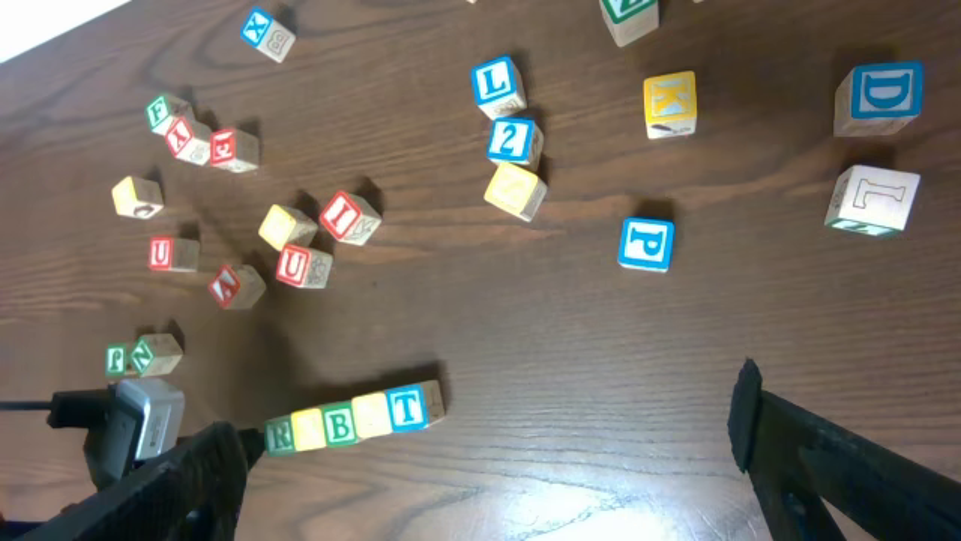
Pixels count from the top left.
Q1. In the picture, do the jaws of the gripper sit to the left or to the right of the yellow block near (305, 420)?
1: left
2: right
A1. 2

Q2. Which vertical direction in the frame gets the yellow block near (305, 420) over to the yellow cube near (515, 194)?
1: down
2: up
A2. 2

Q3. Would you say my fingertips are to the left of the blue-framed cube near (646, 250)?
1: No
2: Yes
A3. 2

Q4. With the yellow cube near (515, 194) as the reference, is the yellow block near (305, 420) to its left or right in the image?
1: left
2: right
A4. 1

